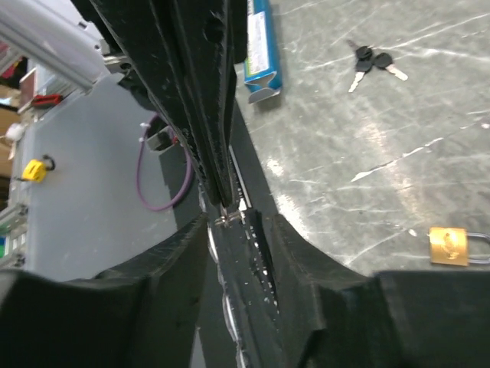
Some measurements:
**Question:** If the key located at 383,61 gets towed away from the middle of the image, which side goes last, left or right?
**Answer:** left

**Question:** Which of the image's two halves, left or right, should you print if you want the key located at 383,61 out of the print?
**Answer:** left

